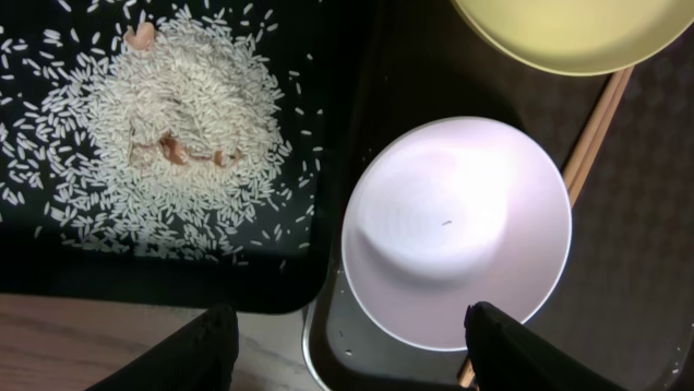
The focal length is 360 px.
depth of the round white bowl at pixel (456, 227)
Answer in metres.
0.221
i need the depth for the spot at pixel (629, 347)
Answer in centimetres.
25.4
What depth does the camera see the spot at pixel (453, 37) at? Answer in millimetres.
207
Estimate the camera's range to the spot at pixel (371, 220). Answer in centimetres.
21.3
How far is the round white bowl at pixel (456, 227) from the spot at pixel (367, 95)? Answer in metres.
0.098
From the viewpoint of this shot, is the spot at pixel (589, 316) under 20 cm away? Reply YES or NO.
NO
